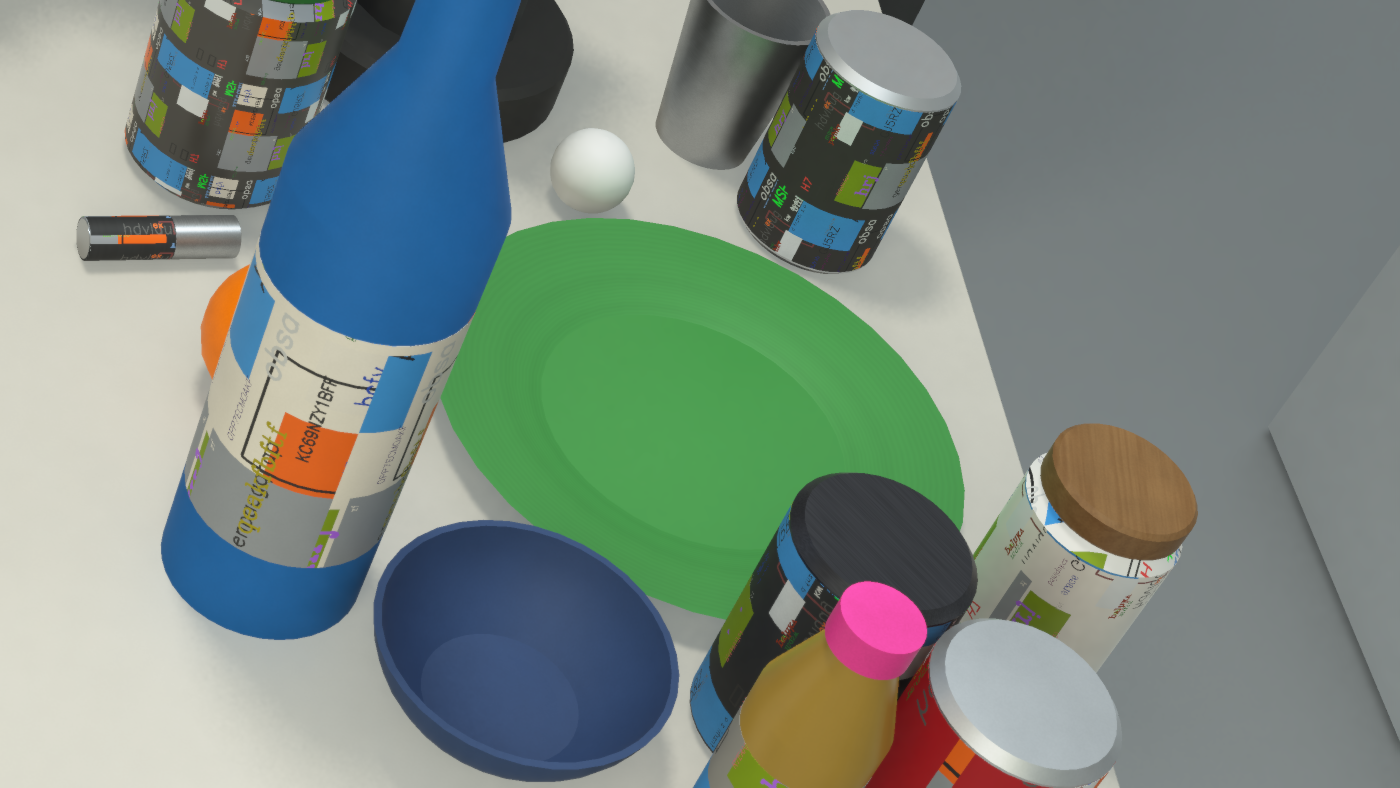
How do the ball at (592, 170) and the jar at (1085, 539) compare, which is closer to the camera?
the jar
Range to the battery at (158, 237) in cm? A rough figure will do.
98 cm
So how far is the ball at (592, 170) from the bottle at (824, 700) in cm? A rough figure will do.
40 cm
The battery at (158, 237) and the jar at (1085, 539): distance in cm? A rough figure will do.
39 cm
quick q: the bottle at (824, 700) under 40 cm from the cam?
no
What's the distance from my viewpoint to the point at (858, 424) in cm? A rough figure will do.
107 cm
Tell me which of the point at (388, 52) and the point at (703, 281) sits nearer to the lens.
the point at (388, 52)
